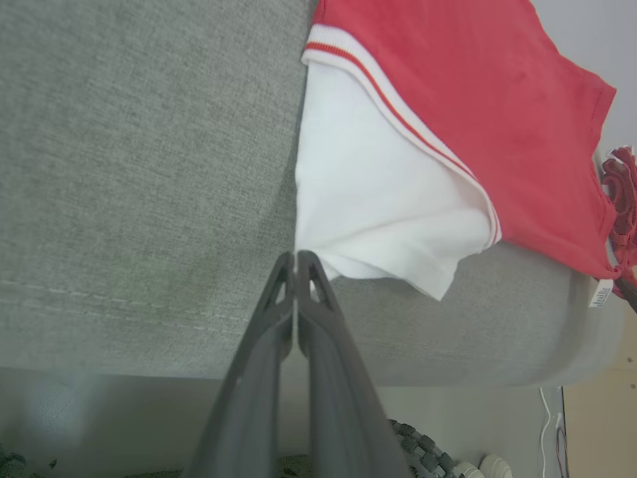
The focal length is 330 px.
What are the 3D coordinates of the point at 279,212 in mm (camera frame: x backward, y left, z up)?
(-150, 18, 13)

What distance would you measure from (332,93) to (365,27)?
0.047 metres

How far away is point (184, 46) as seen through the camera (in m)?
0.123

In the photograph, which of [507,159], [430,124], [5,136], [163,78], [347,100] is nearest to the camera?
[5,136]

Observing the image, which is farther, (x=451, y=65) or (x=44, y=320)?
(x=451, y=65)

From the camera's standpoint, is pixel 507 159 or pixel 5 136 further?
pixel 507 159

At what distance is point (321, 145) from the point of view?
15.5cm

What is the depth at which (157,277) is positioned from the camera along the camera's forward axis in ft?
0.396

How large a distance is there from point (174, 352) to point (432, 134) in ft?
0.600

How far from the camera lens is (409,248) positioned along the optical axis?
18.3cm

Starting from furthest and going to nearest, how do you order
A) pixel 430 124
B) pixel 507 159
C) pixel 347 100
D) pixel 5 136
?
pixel 507 159 > pixel 430 124 > pixel 347 100 > pixel 5 136

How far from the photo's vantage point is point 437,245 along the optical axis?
0.198m

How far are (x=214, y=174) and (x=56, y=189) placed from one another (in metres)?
0.055

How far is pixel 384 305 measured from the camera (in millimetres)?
192

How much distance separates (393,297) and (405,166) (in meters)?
0.076

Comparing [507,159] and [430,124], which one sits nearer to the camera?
[430,124]

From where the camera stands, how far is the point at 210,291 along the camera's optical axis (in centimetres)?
13.4

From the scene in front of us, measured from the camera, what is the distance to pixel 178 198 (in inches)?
4.78

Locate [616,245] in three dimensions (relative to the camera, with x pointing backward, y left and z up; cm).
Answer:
(-45.0, -40.1, -0.9)

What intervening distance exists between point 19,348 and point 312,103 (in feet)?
0.505

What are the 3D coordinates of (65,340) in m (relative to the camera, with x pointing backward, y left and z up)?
(-0.107, 0.093, -0.037)

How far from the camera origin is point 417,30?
0.660 ft

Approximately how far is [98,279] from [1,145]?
52mm
